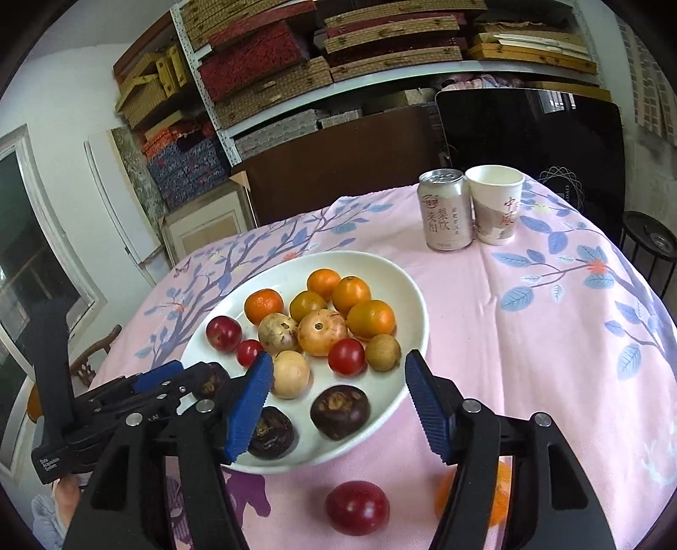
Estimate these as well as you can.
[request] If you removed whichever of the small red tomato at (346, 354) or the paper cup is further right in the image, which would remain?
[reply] The small red tomato
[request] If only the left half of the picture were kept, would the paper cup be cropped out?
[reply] Yes
